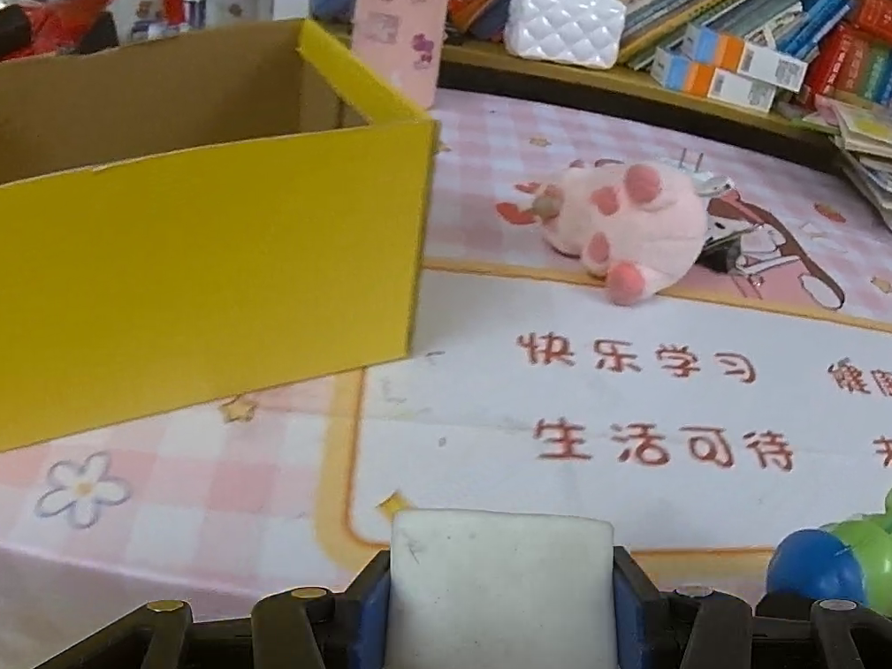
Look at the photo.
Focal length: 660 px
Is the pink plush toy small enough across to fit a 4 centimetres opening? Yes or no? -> no
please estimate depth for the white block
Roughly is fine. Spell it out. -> thirteen centimetres
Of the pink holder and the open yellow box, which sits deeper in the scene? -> the pink holder
